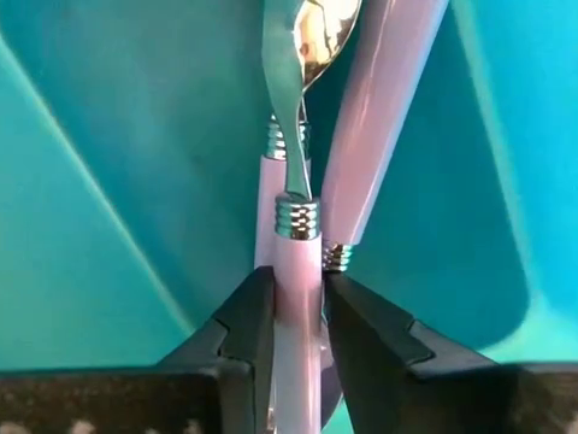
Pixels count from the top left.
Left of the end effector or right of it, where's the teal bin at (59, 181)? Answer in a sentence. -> Relative to the gripper, the teal bin at (59, 181) is on the left.
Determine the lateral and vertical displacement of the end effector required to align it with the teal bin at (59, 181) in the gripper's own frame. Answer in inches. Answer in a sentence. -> Aligning the claw with the teal bin at (59, 181) in gripper coordinates takes 2.8 in to the left and 1.0 in up.
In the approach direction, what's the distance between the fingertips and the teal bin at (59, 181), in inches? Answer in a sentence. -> Only counting the approach direction, the teal bin at (59, 181) is forward of the fingertip plane by 0.5 in.
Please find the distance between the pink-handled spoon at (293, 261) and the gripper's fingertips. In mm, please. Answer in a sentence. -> From the fingertips, the distance to the pink-handled spoon at (293, 261) comes to 17 mm.
